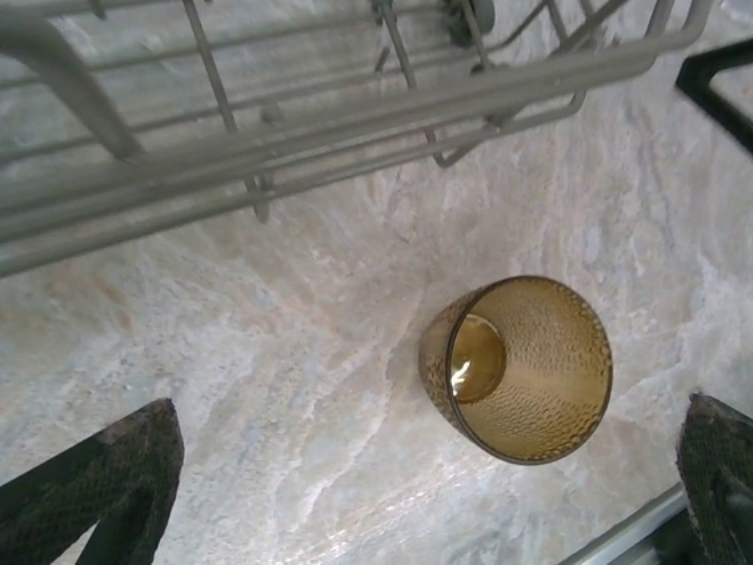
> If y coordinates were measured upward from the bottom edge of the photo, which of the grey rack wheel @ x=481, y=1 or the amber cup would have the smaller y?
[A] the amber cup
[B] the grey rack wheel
A
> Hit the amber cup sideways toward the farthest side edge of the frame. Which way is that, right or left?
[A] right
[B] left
B
